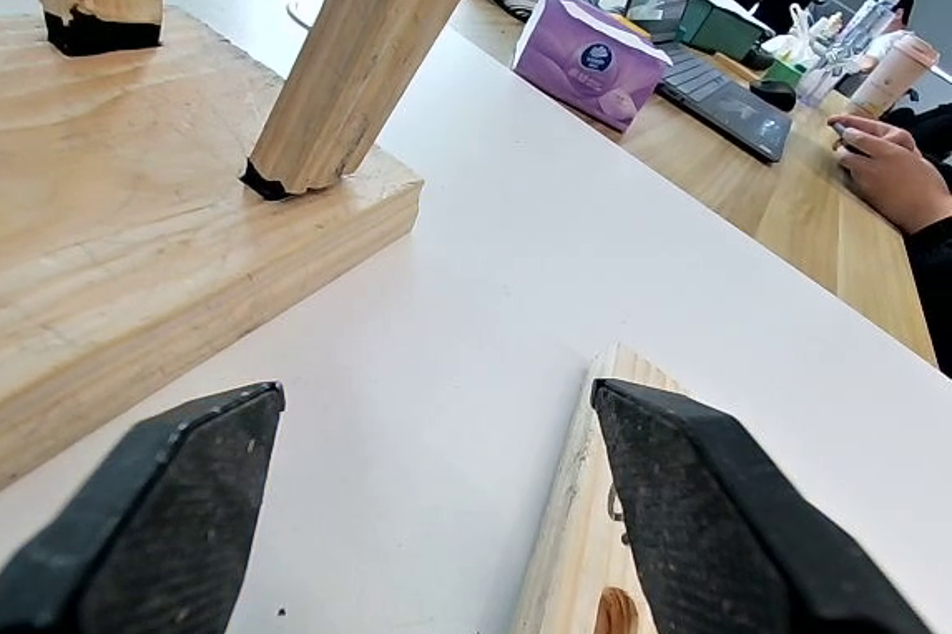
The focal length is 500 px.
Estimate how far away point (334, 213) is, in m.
0.171
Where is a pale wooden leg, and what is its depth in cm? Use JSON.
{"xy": [384, 14], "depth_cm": 12.5}
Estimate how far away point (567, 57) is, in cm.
43.9
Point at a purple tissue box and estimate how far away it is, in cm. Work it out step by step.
Location: (577, 55)
Opposite edges: (527, 26), (651, 94)
Apparent span = sqrt((651 - 527)^2 + (94 - 26)^2) = 141 px
Real span ≈ 12.4 cm
Depth = focal length * real span / apparent span = 500 * 12.4 / 141 = 44.0 cm
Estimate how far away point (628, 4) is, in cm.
62.8
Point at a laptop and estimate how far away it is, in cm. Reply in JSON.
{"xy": [695, 85], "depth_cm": 69.0}
